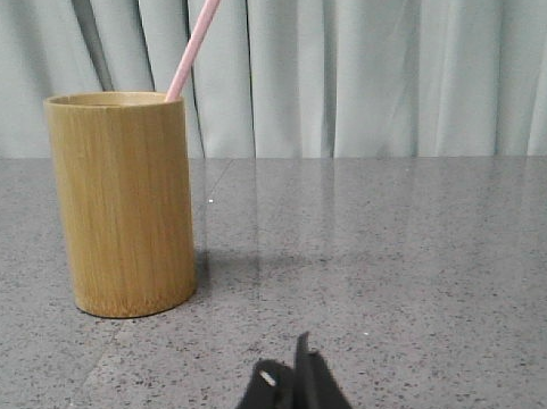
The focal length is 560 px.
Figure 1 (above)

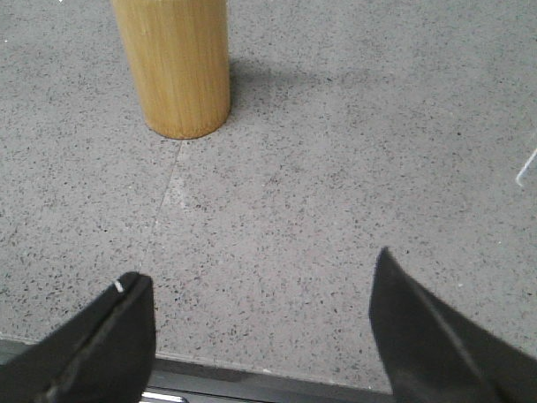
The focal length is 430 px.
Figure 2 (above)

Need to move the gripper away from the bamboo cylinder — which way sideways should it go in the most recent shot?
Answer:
Right.
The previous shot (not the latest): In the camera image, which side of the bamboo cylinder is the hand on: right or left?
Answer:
Right.
